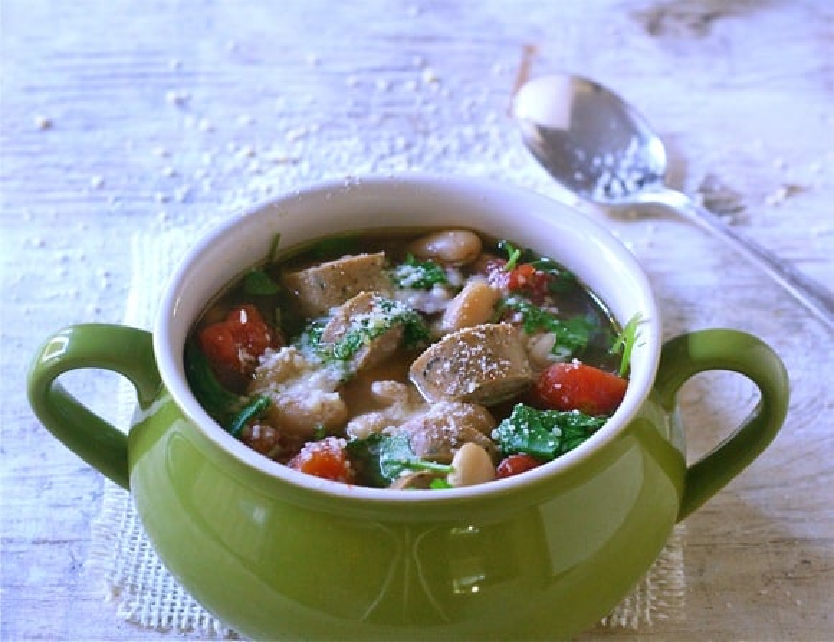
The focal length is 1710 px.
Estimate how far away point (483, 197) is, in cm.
46.0
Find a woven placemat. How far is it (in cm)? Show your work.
Pixel: (173, 602)
Edges: (108, 485), (682, 615)
Apparent size = √((682 - 108)² + (615 - 485)²) = 589 px
Physical size ≈ 15.3 cm
Depth = focal length · physical size / apparent size = 1710 · 15.3 / 589 = 44.4 cm
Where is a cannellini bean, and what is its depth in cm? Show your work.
Pixel: (447, 246)
Edges: (409, 246), (480, 246)
Apparent size = 480 - 409 = 71 px
Physical size ≈ 1.9 cm
Depth = focal length · physical size / apparent size = 1710 · 1.9 / 71 = 45.8 cm
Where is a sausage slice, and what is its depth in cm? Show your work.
Pixel: (473, 366)
Edges: (410, 376), (527, 357)
Apparent size = √((527 - 410)² + (376 - 357)²) = 119 px
Physical size ≈ 2.9 cm
Depth = focal length · physical size / apparent size = 1710 · 2.9 / 119 = 41.7 cm
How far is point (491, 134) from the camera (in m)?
0.611
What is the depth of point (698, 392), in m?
0.500
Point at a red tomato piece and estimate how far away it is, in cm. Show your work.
Pixel: (578, 389)
Edges: (534, 386), (624, 392)
Apparent size = √((624 - 534)² + (392 - 386)²) = 90 px
Physical size ≈ 2.2 cm
Depth = focal length · physical size / apparent size = 1710 · 2.2 / 90 = 41.8 cm
